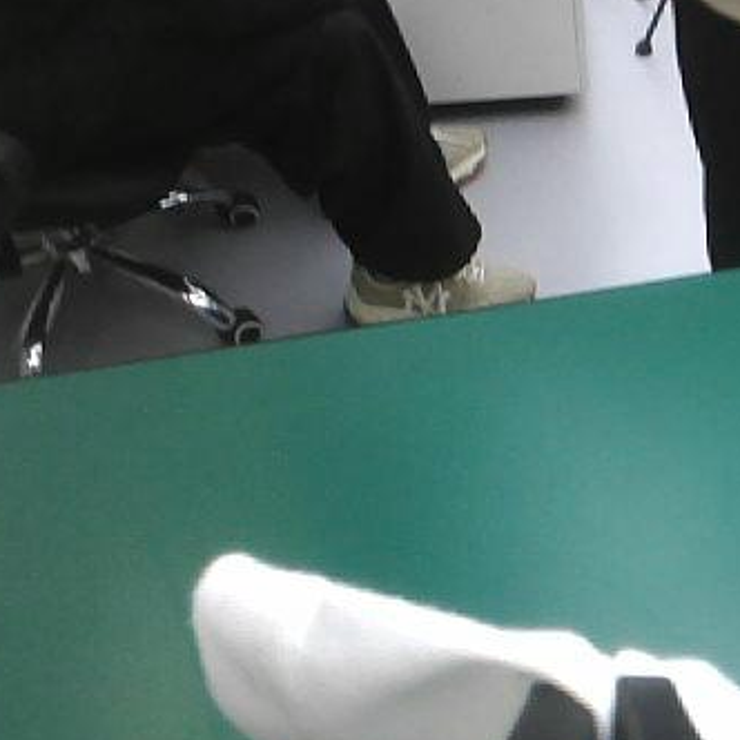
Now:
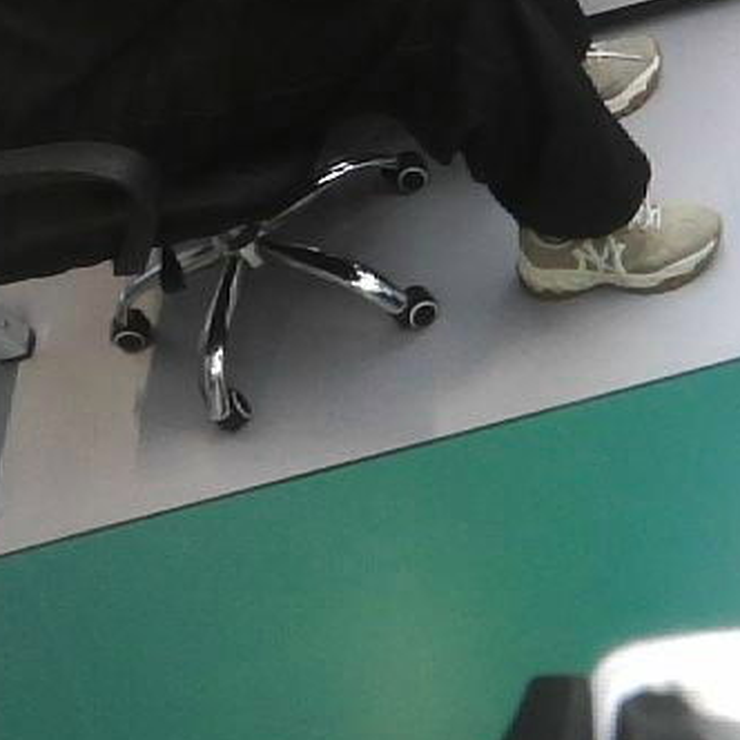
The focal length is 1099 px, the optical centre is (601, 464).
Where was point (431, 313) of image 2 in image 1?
[255, 333]
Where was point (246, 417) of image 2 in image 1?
hidden
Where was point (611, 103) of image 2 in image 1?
[448, 172]
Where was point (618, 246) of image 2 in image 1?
[444, 293]
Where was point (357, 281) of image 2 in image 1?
[188, 296]
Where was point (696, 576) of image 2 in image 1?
[606, 412]
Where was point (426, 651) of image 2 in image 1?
[411, 452]
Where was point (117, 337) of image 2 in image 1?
out of view
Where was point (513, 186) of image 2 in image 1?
[360, 226]
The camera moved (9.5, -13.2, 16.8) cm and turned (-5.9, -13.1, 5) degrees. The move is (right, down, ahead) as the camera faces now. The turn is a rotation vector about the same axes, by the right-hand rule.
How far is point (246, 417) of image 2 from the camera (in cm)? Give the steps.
In image 1: hidden, so can't triangulate
Depth by eye ≈ 165.1 cm
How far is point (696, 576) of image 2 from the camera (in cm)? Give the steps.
In image 1: (606, 412)
Lens distortion: small
Without the rotation = (606, 412) rotated by (5.9, 13.1, -5) degrees = (853, 283)
Parallax in y = 283 − 576 = -293 px
Pixels from centre = 283 − 464 = -181 px
Depth = (focal length × move down − pixels from centre × move ahead) ÷ parallax = (1099 × (-13.2) − (-181) × 16.8) ÷ (-293) = (-14506.8 − (-3040.8)) ÷ (-293) = -11466 ÷ (-293) = 39.1 cm
